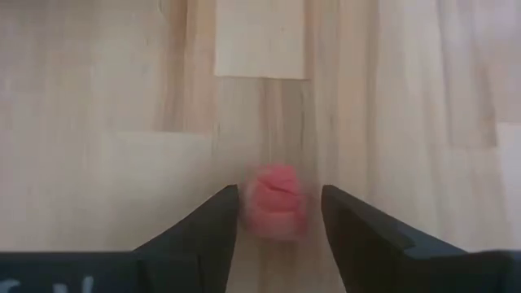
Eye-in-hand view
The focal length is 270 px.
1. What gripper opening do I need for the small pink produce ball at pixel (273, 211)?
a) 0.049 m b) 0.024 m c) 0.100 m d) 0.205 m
b
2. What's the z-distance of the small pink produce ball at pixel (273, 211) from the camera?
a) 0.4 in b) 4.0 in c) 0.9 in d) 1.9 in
b
